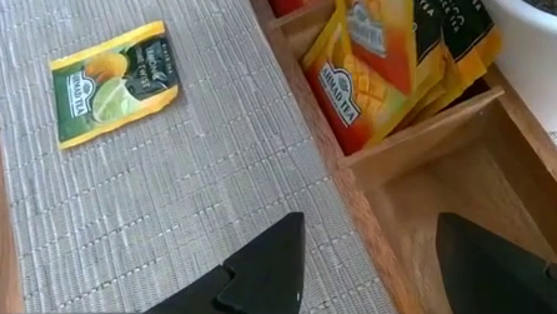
Forward distance along the gripper's axis, fingertips to the packet at [116, 80]? 14.7 centimetres
Quick one: fingertip distance to the printed label at [334, 76]? 8.6 centimetres
Operator question: how far should I jog the arm left/right and up/down to center on the packet at [116, 80]? left: 14.6 centimetres; up: 1.4 centimetres
